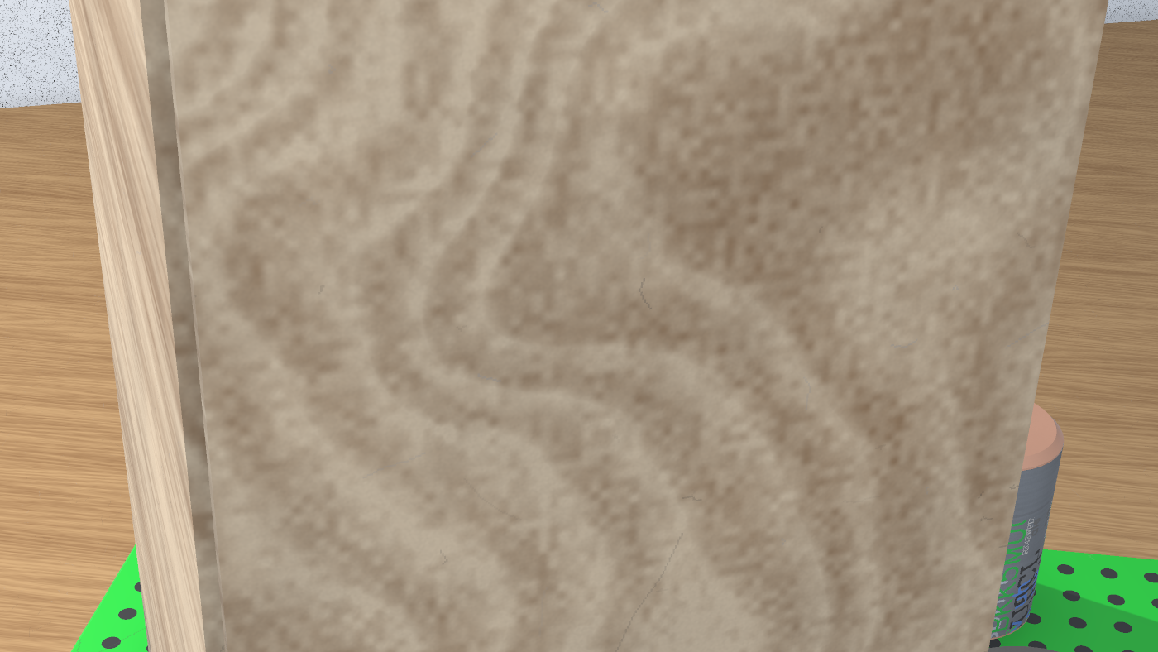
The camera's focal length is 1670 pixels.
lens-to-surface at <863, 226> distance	307 millimeters
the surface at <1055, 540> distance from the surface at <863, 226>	2269 millimeters
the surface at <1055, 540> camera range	2455 millimeters
